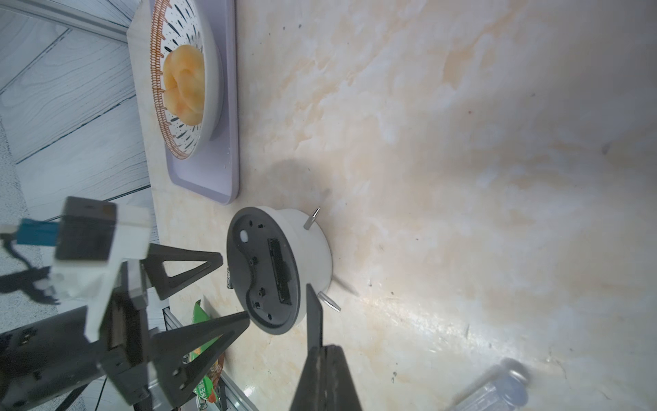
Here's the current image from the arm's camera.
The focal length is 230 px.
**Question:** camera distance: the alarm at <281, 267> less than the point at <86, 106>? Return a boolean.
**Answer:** true

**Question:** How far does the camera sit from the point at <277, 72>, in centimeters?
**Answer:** 23.9 cm

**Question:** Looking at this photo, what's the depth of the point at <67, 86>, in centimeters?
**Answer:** 51.7 cm

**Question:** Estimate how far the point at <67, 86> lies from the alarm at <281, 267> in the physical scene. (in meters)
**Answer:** 0.701 m

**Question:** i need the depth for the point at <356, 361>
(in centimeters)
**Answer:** 22.9 cm

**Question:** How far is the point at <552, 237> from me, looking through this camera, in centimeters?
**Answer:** 12.1 cm

